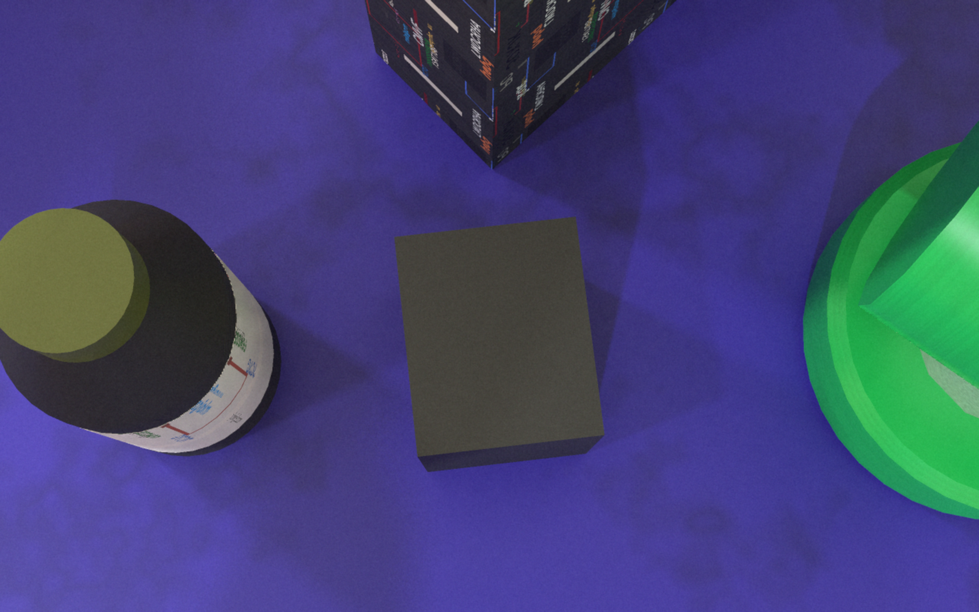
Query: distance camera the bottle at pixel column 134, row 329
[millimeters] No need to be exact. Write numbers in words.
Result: Two hundred seventy-six millimetres.
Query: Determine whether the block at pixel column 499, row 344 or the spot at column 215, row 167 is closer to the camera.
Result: The block at pixel column 499, row 344.
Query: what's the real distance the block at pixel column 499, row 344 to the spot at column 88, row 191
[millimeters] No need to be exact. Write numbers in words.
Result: One hundred forty-seven millimetres.
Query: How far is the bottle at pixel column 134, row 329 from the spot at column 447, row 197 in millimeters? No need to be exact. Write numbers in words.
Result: One hundred thirty-eight millimetres.
